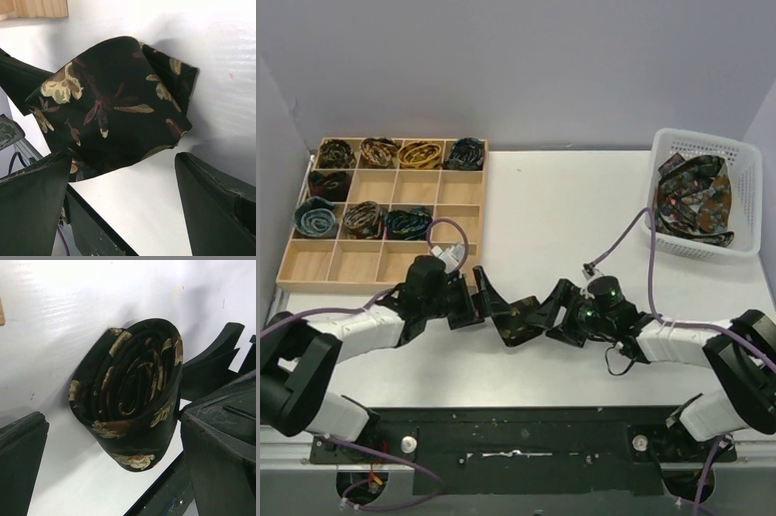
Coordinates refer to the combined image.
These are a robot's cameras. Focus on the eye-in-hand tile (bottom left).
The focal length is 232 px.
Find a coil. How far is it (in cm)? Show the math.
Location: (130, 393)
Edges: (118, 464), (130, 326)
Apparent size = √((130 - 118)² + (464 - 326)²) = 139 px
Actual size ≈ 11.2 cm
Depth = focal length × actual size / apparent size = 232 × 11.2 / 139 = 18.7 cm
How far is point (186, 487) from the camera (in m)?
0.416
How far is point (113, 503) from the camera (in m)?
0.258
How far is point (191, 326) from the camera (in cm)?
30.7
